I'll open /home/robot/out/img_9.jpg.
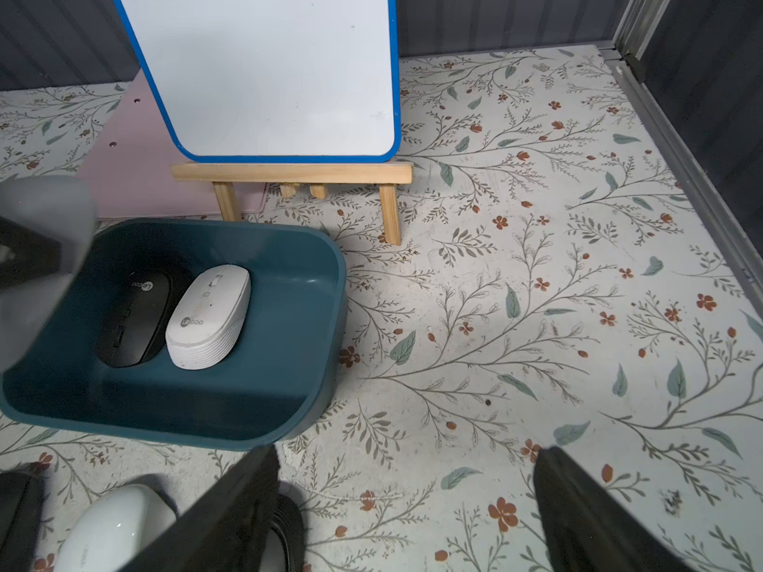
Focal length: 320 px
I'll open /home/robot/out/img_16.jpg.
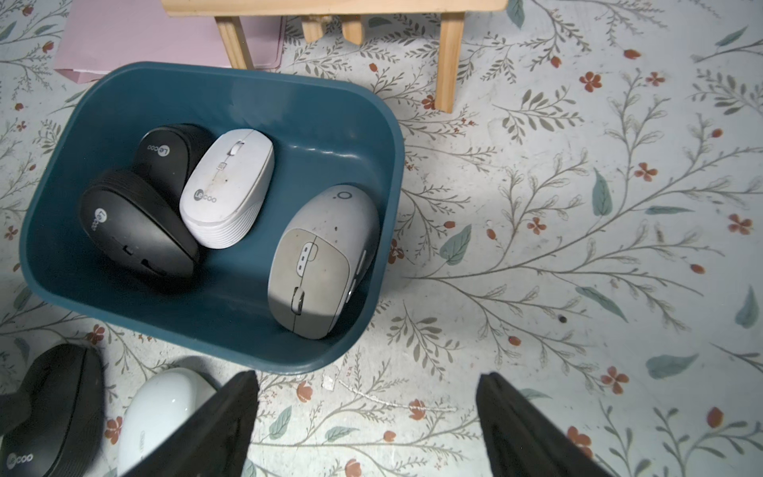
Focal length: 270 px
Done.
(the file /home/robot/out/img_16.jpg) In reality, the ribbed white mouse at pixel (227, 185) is 6 centimetres wide.
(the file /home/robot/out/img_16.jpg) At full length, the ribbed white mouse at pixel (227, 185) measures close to 10 centimetres.
